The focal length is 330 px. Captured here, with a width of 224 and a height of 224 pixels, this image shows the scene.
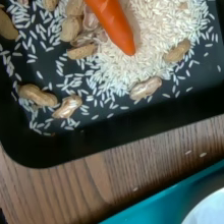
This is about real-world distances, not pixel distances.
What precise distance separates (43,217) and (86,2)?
0.182 m

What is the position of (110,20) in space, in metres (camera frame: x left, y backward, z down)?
(0.000, -0.220, -0.060)

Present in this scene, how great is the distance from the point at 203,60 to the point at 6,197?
19.6cm

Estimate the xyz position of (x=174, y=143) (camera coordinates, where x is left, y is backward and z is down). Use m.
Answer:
(-0.054, -0.280, 0.027)

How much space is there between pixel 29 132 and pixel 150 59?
0.108 metres

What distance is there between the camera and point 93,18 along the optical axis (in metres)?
0.237

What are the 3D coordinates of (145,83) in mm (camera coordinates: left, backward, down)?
(-26, -259, -23)

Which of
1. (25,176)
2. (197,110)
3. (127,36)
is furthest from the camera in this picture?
(25,176)

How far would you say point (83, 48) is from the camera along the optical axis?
0.805 feet

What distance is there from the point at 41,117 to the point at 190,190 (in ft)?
0.459

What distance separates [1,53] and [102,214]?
0.156 m

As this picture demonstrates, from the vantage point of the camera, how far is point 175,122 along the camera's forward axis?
9.70 inches

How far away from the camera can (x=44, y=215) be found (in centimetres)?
29.4

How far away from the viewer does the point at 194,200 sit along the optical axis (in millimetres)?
267

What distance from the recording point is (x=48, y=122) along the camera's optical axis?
0.268 metres

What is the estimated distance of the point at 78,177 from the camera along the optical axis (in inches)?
11.25

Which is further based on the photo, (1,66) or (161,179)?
(161,179)

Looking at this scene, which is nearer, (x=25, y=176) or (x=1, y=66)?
(x=1, y=66)

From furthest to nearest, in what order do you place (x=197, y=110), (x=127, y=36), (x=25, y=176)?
(x=25, y=176), (x=197, y=110), (x=127, y=36)

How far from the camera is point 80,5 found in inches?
9.25

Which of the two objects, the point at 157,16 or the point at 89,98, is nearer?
the point at 157,16

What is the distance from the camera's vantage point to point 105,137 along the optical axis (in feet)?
0.833

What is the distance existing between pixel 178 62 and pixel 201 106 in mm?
39
